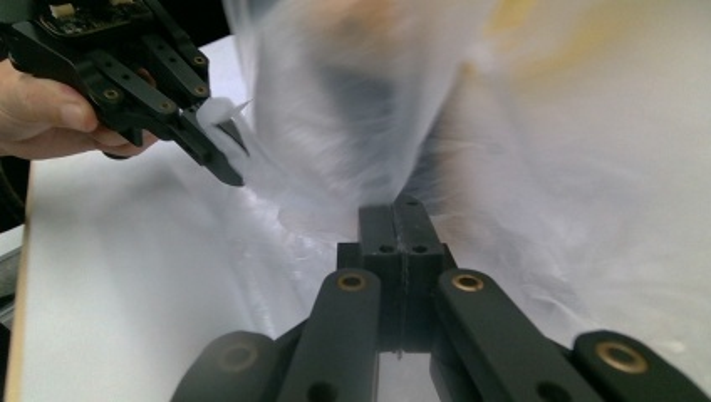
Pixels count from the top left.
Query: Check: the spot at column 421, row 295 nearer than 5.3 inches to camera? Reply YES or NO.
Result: YES.
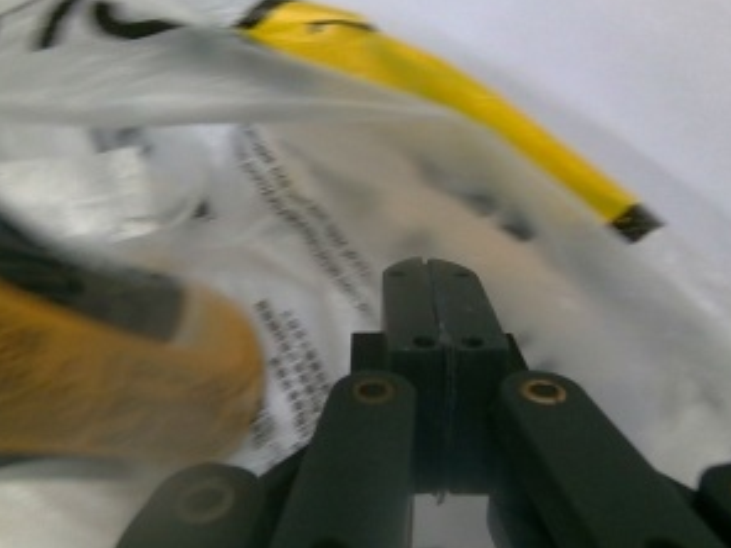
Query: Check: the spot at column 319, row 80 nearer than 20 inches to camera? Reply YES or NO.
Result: YES.
